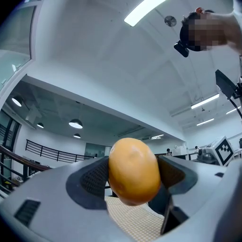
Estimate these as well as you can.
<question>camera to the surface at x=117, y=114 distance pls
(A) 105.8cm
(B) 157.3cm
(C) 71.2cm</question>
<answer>B</answer>
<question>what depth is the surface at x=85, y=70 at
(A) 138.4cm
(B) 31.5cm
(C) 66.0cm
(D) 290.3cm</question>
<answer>A</answer>
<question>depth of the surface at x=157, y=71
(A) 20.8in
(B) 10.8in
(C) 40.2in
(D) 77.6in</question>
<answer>D</answer>
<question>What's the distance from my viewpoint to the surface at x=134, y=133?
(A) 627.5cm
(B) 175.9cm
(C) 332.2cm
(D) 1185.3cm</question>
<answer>A</answer>
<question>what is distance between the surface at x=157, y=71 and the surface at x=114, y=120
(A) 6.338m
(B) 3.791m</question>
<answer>B</answer>
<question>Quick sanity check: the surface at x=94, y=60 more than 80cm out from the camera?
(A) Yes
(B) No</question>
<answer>A</answer>
